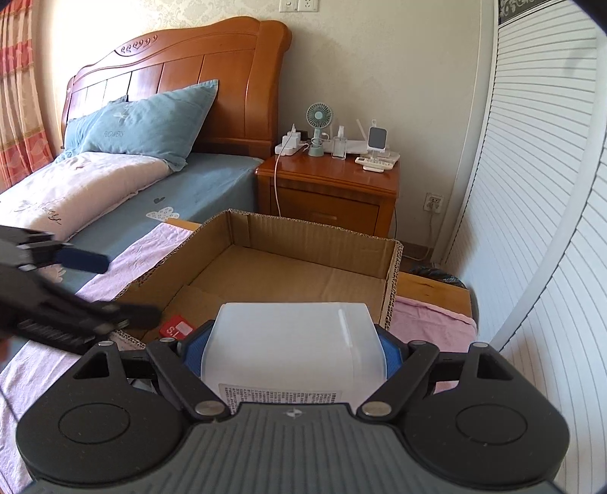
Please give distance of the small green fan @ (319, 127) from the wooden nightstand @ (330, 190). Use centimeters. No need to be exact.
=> About 29 cm
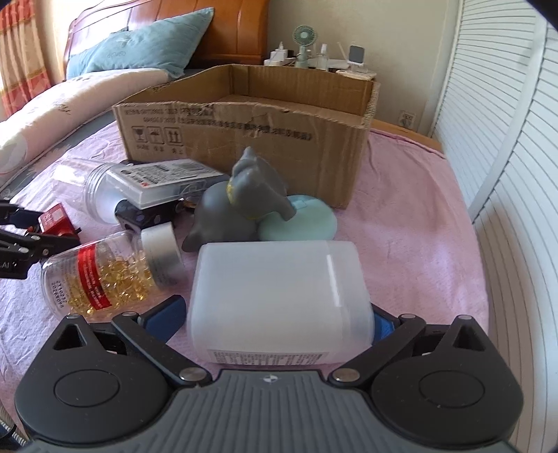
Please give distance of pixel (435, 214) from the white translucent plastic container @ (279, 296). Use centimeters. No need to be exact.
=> About 20 cm
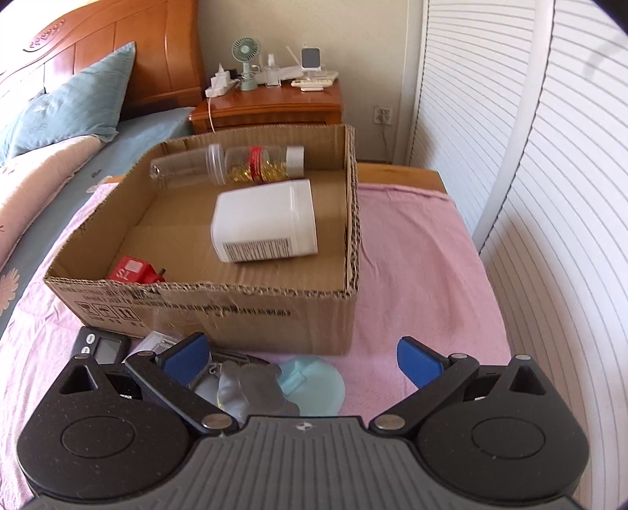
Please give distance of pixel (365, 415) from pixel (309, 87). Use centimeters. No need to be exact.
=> About 96 cm
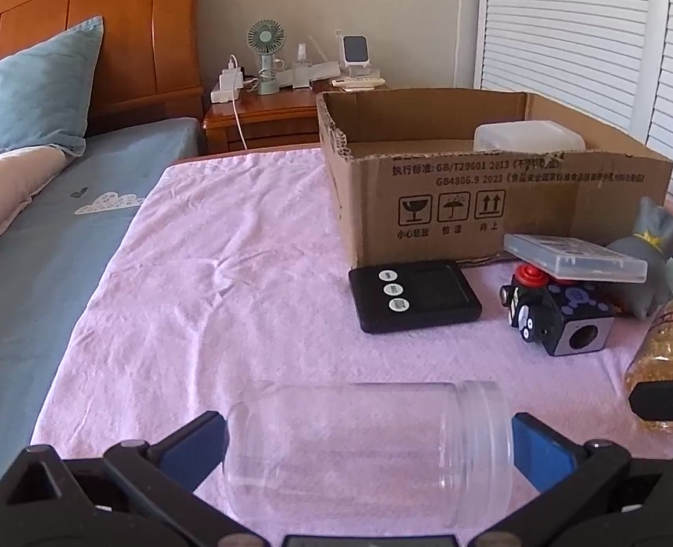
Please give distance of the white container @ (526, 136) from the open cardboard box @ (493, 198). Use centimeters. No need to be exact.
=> About 12 cm
